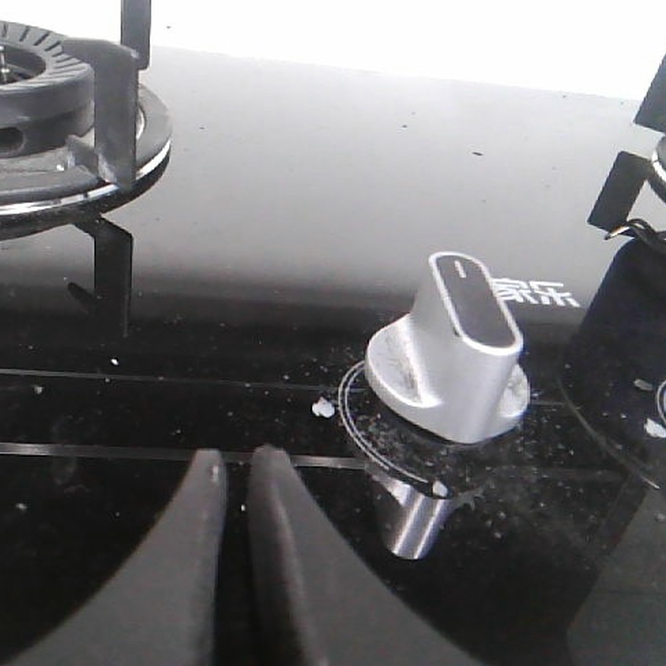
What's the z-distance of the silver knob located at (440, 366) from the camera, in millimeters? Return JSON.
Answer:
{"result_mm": 169}
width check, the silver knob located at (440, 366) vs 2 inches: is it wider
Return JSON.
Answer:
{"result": false}
